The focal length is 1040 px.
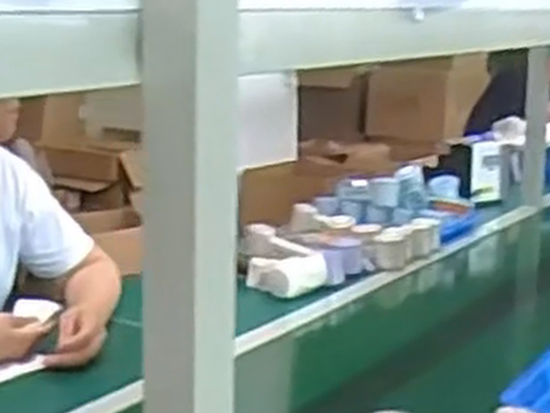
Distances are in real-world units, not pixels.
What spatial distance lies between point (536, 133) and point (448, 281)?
406mm

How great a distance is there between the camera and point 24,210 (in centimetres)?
153.5

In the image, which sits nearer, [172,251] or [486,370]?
[172,251]

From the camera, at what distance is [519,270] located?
244.2 cm

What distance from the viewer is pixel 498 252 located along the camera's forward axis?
2409mm

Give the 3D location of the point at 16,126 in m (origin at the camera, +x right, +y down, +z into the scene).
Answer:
(-0.369, -0.115, 1.463)

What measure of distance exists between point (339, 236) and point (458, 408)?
37.6 centimetres

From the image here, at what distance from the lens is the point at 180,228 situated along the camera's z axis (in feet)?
1.901

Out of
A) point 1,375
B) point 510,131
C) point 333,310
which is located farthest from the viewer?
point 510,131

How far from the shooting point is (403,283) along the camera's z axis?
5.973 feet

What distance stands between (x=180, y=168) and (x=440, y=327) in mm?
1367

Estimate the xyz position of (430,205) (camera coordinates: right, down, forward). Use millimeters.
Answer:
(310, -2, 2117)

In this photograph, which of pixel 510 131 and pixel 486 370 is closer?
pixel 486 370

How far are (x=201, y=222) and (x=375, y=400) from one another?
1245 millimetres

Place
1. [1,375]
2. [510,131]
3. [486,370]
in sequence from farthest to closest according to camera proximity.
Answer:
[510,131], [486,370], [1,375]

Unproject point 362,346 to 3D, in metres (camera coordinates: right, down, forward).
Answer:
(0.146, 0.236, 1.759)

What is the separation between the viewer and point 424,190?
211.8 centimetres

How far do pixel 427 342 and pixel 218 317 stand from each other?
4.251 ft

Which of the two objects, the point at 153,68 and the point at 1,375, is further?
the point at 1,375

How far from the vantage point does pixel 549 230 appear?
249.0 centimetres

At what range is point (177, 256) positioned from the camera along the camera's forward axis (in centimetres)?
58.4

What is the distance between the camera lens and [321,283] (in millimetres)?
1709

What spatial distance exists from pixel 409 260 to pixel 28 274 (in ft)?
2.244
